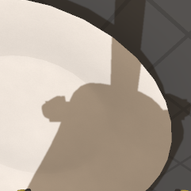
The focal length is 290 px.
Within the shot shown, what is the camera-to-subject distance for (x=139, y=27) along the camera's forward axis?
163mm

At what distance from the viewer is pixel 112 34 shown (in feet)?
0.549

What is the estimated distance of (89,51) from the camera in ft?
0.525

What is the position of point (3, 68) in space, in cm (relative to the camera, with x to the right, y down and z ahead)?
(-5.8, -1.7, 18.6)

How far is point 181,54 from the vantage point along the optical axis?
0.558ft

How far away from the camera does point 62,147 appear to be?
0.741 ft

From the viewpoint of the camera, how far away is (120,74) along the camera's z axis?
16.6 centimetres

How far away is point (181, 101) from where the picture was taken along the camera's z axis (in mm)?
192

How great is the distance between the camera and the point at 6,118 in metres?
0.213

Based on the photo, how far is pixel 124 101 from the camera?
0.600ft
